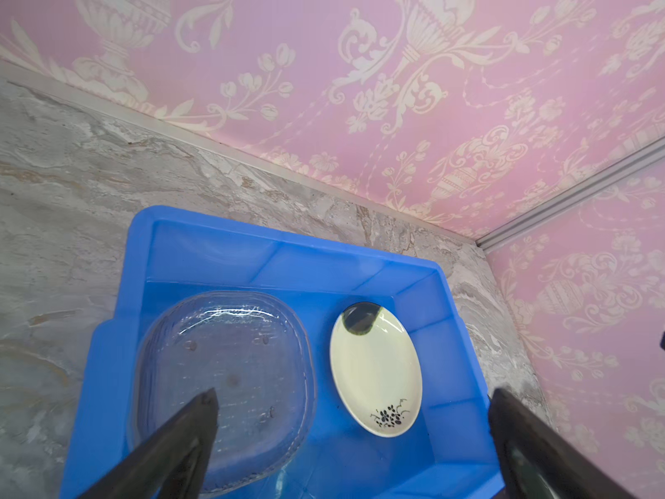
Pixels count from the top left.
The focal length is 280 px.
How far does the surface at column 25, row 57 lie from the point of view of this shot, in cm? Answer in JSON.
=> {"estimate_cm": 30.3}
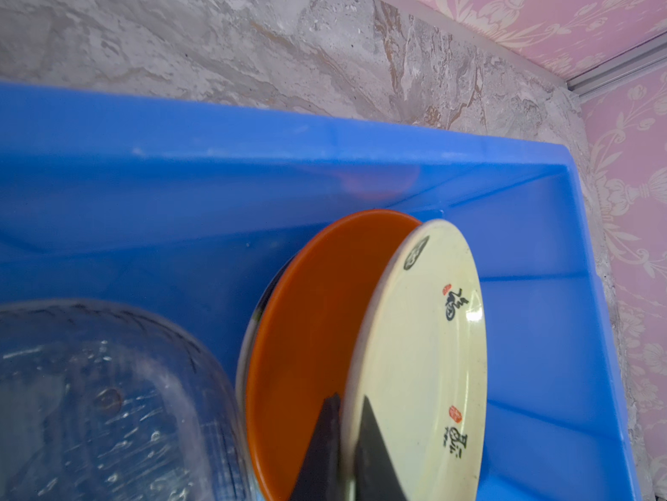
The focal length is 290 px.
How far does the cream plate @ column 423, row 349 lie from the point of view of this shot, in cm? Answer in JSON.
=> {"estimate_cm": 15.1}
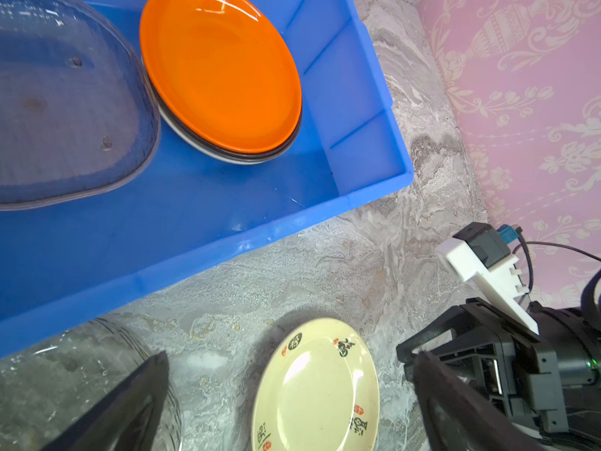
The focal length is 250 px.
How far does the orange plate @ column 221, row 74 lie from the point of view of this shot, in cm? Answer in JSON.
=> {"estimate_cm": 23.2}
